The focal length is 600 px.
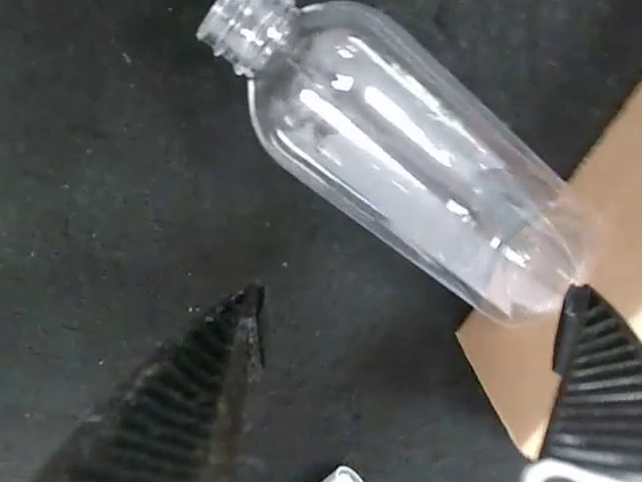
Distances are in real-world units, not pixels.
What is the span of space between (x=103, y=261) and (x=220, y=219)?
0.035m

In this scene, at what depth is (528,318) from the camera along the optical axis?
17.4cm

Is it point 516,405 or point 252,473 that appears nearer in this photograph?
point 516,405

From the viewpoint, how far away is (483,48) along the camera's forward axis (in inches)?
6.42

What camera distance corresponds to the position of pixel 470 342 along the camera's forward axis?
0.654 ft

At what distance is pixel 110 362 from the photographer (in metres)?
0.189

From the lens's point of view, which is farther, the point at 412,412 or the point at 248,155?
the point at 412,412

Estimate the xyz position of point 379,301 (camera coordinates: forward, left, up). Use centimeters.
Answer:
(19.6, -1.9, -2.0)

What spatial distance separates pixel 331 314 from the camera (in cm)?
19.5

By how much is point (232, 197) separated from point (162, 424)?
0.282 ft

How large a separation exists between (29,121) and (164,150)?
0.108ft

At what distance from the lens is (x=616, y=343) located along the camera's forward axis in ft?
0.343

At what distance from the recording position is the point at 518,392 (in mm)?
170

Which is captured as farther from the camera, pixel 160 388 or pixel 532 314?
pixel 532 314

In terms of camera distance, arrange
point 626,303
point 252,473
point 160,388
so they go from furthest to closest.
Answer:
point 252,473 → point 626,303 → point 160,388

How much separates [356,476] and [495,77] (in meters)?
0.153

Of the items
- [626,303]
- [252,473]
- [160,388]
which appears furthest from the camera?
[252,473]

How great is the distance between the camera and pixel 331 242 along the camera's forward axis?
0.600 ft

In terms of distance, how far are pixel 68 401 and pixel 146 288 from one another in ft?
0.158

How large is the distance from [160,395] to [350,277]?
9.9 centimetres

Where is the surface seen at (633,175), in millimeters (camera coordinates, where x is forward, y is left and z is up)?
(163, -85, 18)

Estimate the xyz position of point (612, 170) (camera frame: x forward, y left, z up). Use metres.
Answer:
(0.172, -0.084, 0.020)

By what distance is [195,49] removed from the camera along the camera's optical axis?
0.150 m
